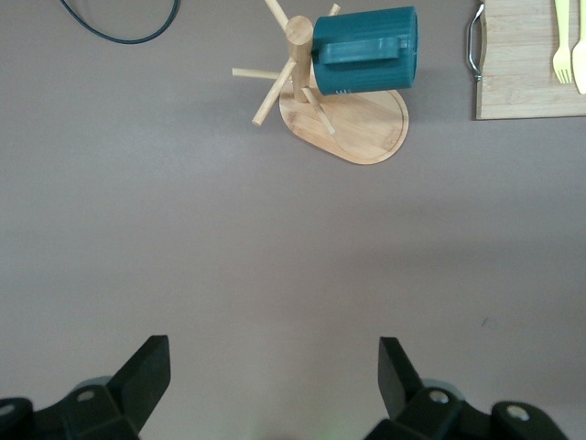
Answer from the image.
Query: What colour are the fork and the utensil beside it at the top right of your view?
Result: They are pale yellow.
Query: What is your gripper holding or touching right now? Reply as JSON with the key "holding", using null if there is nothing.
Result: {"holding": null}
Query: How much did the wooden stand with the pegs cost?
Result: I can't tell what the stand cost from the photo.
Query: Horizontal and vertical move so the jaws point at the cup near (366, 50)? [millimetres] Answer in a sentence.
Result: 75 mm right and 207 mm up should do it.
